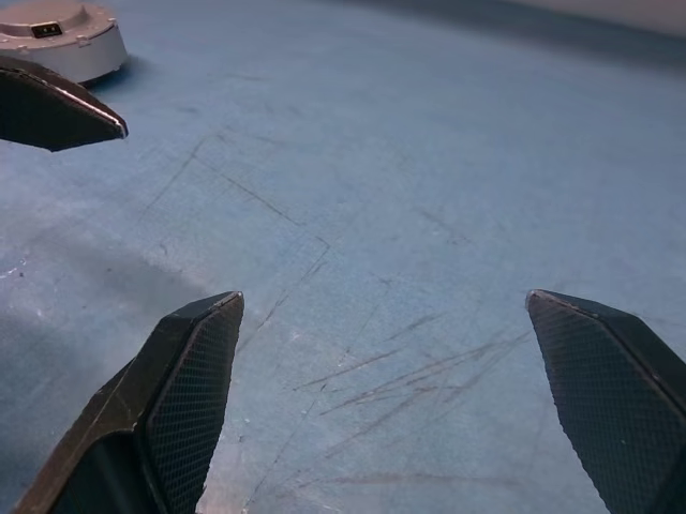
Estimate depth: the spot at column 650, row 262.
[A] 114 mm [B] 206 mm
[B]

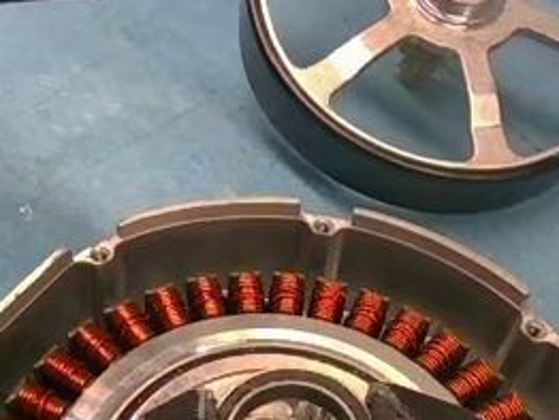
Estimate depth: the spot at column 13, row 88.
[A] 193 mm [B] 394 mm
[A]

